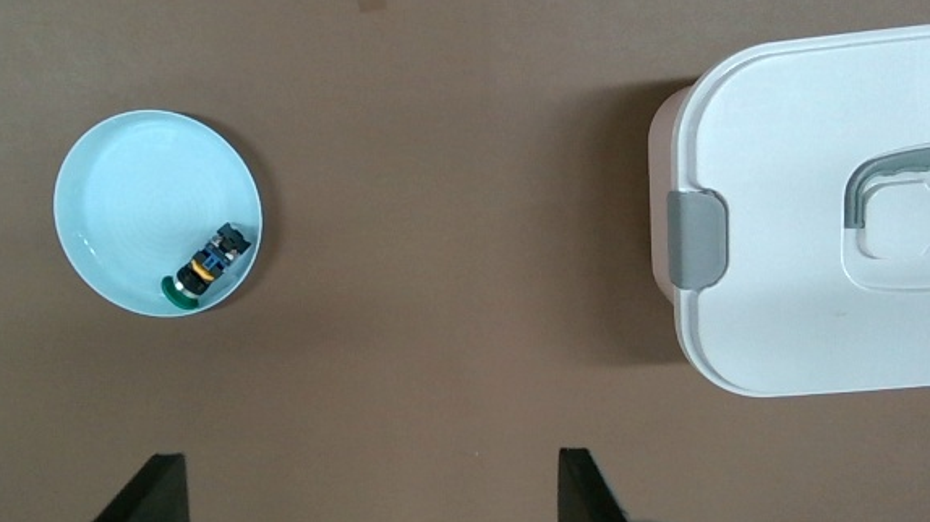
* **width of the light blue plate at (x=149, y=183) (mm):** 182
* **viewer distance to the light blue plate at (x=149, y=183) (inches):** 21.9
